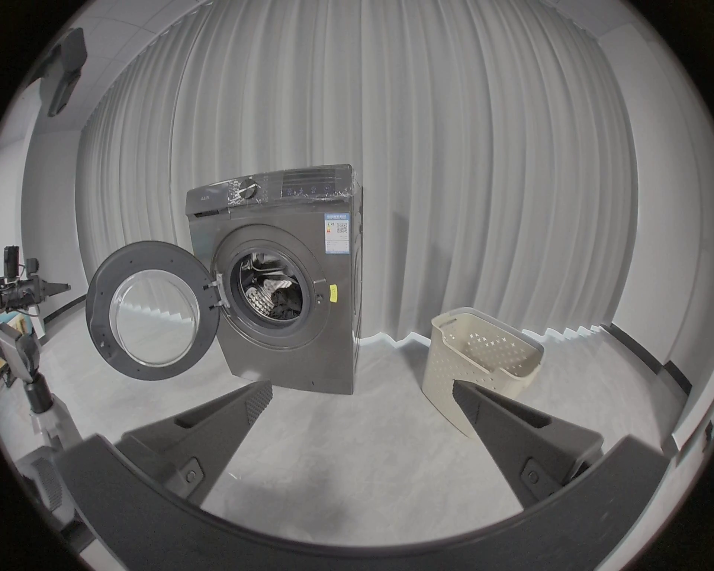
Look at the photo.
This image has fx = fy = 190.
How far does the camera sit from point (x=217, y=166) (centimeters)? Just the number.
80.0
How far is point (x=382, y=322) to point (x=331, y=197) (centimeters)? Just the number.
82.3
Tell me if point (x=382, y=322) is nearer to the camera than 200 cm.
Yes
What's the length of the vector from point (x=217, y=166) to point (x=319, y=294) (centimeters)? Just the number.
95.2
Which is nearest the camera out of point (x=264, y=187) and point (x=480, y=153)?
point (x=264, y=187)
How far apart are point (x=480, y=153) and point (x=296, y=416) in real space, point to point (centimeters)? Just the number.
139.5
